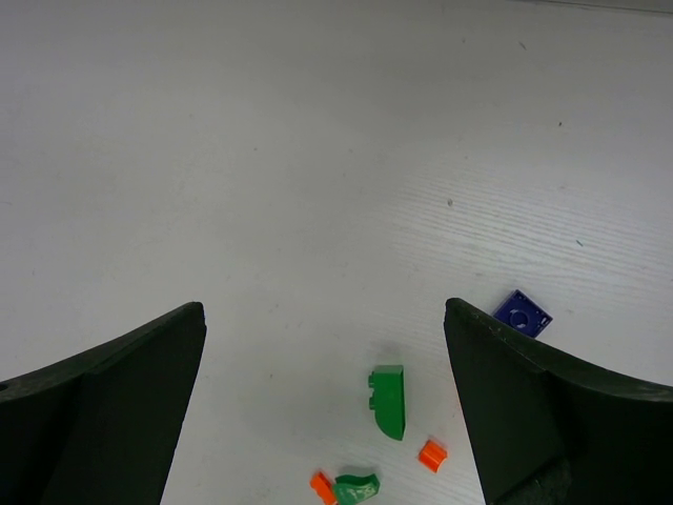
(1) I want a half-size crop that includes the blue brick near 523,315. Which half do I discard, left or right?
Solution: Left
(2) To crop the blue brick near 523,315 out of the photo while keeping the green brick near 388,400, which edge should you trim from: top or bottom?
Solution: Top
